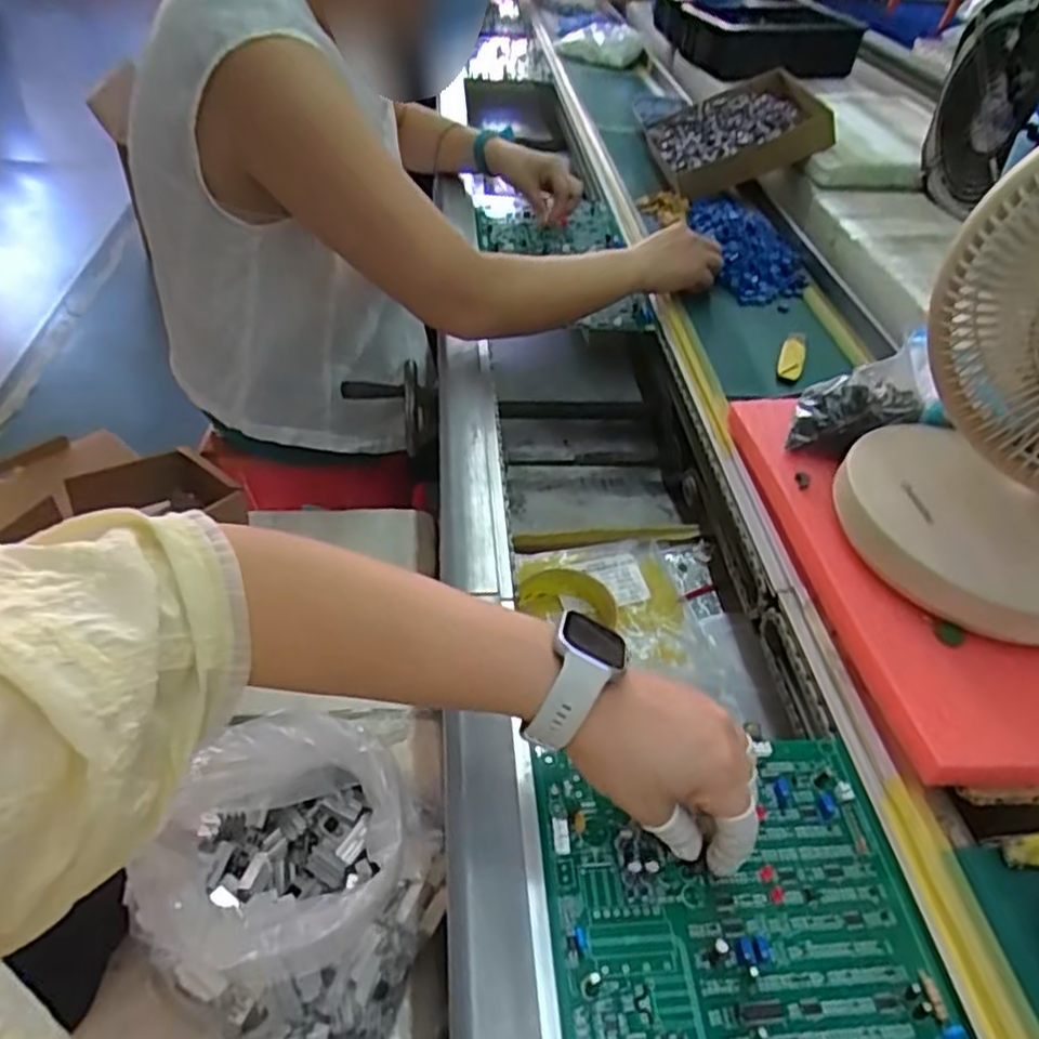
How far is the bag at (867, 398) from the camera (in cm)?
60.3
